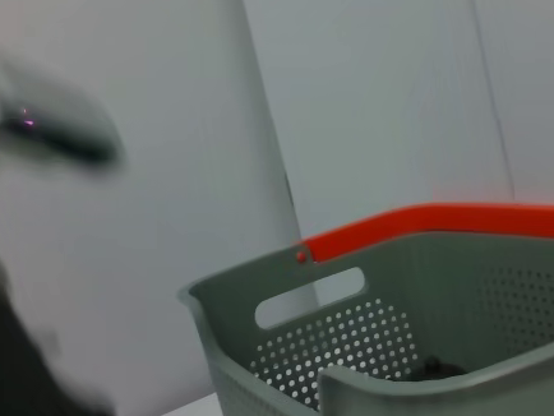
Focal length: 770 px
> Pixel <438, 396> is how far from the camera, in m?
0.339
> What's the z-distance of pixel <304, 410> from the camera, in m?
0.431
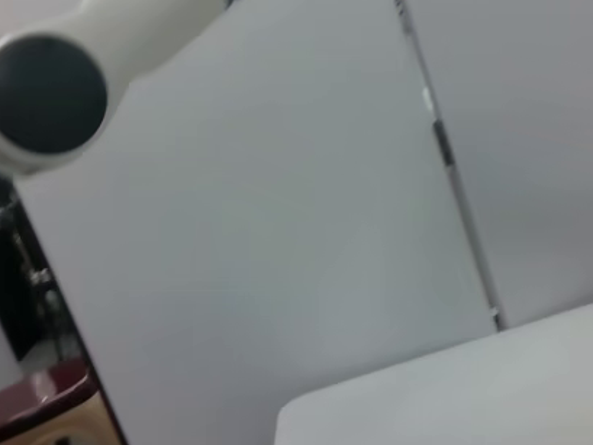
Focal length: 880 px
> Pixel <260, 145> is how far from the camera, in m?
0.809
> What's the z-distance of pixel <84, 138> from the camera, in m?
0.425
